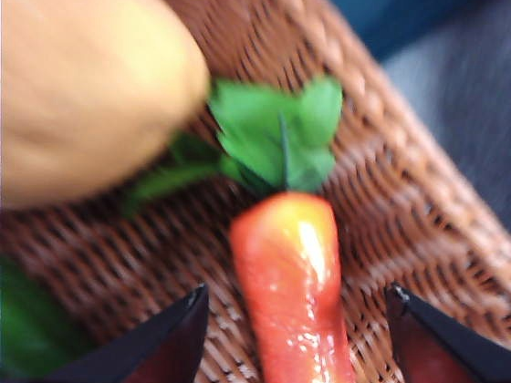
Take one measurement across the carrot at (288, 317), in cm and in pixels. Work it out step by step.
Physical size ≈ 3.1 cm
Endpoints: (251, 322), (341, 310)
Size in pixels = sqrt((341 - 251)^2 + (322 - 310)^2) = 91 px
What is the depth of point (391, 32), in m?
0.213
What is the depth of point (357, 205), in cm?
15.8
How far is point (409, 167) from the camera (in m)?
0.138
